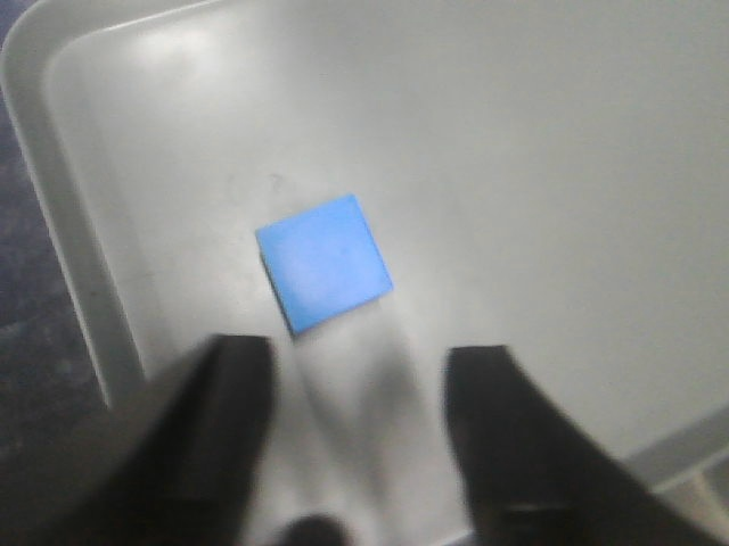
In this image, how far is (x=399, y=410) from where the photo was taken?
21.1 cm

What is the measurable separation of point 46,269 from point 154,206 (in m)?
0.045

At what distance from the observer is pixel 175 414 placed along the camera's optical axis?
0.288 feet

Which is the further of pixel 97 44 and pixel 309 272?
pixel 97 44

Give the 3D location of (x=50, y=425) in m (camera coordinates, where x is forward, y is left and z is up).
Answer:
(0.199, 0.106, -0.063)

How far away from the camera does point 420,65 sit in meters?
0.241

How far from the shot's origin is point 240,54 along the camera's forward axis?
232 mm

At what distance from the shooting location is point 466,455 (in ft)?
0.292

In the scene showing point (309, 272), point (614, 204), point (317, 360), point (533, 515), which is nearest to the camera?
point (533, 515)

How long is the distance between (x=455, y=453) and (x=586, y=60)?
214 millimetres

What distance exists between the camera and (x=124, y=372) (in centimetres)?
19.4

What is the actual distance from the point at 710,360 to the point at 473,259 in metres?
0.106

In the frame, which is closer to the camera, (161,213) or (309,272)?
(309,272)

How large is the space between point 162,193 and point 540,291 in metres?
0.154

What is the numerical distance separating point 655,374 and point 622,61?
138mm

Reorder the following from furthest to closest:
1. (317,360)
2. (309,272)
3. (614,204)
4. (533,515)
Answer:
(614,204) → (317,360) → (309,272) → (533,515)

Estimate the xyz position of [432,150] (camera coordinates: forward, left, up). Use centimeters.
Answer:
(23.3, -3.3, 4.0)

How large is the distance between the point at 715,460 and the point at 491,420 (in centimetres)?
16.9

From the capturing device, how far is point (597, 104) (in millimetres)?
249

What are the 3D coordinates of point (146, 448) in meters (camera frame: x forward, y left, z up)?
(0.076, 0.028, -0.027)

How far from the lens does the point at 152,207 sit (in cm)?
21.5

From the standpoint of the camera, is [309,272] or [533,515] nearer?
[533,515]

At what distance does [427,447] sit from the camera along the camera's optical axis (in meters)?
0.210
